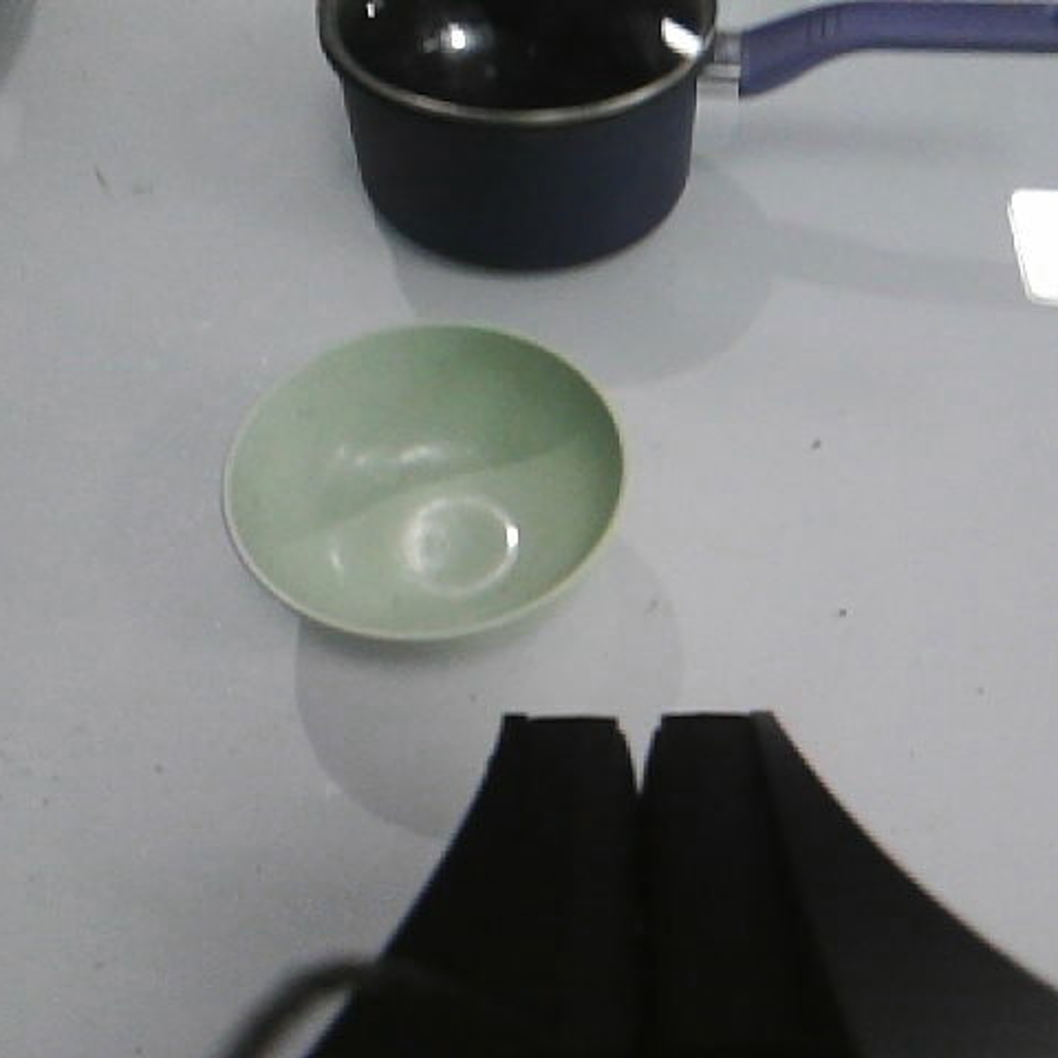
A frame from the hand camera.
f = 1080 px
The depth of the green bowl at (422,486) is 436 mm.
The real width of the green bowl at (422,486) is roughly 135 mm.
